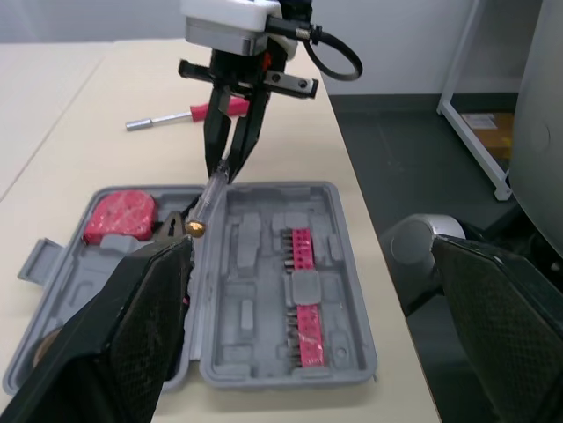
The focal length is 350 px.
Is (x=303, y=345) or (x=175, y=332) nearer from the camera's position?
(x=175, y=332)

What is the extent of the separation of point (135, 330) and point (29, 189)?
401 mm

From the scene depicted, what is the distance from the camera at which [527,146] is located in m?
0.25

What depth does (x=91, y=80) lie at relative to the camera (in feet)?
1.83

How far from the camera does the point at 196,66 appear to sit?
0.26m

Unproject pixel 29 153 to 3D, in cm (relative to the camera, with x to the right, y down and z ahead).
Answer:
(-31.2, -7.5, 42.3)

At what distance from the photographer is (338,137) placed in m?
0.44

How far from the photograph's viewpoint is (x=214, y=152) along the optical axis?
0.859ft

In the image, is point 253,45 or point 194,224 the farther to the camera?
point 194,224

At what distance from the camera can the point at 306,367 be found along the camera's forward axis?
0.748ft

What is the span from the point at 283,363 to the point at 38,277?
0.659ft

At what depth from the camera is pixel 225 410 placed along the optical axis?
0.22m

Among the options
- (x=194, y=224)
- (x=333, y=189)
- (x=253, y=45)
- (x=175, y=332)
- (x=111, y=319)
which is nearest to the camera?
(x=111, y=319)

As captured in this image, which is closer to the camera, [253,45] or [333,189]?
[253,45]

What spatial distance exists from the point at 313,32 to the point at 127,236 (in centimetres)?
22.5

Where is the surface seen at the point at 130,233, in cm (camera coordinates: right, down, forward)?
(-13.6, 1.7, 30.9)

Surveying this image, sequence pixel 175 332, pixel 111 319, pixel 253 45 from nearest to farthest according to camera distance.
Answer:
pixel 111 319
pixel 175 332
pixel 253 45

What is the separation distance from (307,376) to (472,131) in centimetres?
167.6

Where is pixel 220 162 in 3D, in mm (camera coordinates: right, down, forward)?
(-48, -40, 269)

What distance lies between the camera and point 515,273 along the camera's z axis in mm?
69

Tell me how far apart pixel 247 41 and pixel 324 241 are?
180mm

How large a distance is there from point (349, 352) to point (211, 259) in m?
0.13

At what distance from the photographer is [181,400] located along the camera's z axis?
22.4cm
